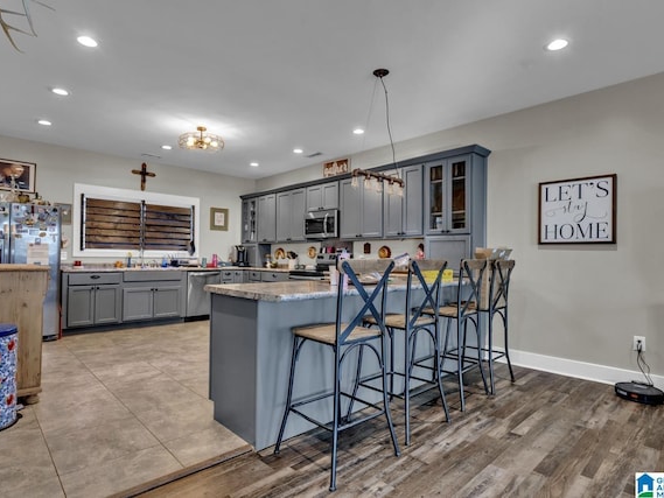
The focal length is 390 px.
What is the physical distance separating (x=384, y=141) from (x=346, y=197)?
3.14 feet

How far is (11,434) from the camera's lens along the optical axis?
2.23 m

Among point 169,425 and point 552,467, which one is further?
point 169,425

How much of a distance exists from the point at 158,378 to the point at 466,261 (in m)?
2.72

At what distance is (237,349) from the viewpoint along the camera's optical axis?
2.26 metres

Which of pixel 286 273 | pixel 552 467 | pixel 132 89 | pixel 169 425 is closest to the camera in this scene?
pixel 552 467

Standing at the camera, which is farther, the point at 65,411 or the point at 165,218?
the point at 165,218

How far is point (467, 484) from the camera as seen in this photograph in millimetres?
1847

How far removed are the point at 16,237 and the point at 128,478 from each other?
411cm

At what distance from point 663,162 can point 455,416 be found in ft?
8.92

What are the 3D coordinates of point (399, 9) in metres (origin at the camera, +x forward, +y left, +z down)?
(2.46, -0.43, -1.53)

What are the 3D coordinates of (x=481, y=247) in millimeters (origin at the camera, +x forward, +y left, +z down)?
(4158, -1604, -12)

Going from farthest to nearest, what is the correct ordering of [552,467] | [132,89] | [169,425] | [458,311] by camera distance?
[132,89] → [458,311] → [169,425] → [552,467]

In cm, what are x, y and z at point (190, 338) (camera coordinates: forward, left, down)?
(491, 181, 115)

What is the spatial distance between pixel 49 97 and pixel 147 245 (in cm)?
290

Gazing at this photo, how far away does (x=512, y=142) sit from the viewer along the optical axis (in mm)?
4095

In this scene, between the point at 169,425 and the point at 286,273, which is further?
the point at 286,273

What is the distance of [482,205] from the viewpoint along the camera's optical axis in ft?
13.9

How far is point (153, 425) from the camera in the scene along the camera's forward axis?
238 cm

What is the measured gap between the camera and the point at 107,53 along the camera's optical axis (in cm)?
300

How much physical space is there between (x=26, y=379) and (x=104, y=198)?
12.8 ft

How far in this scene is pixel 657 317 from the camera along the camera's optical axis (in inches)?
127

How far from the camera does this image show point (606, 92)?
3.52 meters
